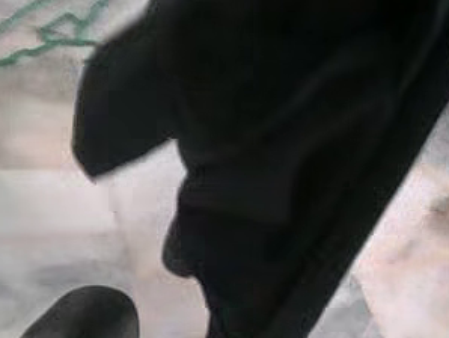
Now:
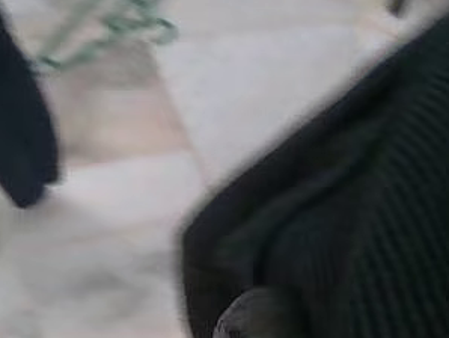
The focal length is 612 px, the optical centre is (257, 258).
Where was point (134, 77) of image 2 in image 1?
[57, 92]
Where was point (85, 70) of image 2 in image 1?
[8, 74]
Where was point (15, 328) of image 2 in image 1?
out of view
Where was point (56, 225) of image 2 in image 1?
out of view
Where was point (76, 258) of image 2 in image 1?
out of view
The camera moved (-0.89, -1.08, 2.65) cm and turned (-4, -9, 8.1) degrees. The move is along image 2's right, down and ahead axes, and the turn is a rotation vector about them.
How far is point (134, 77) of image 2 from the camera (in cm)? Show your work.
In image 1: (57, 92)
Lens distortion: small
Corrected for the turn = (57, 92) rotated by (4, 9, -8.1) degrees = (132, 76)
Parallax in x = 132 - 134 = -2 px, too small to triangulate
Depth by eye: about 99.7 cm
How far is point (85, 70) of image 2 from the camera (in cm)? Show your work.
In image 1: (8, 74)
Lens distortion: small
Corrected for the turn = (8, 74) rotated by (4, 9, -8.1) degrees = (85, 67)
Parallax in y = 67 - 70 = -3 px, too small to triangulate
Depth by eye: about 100.9 cm
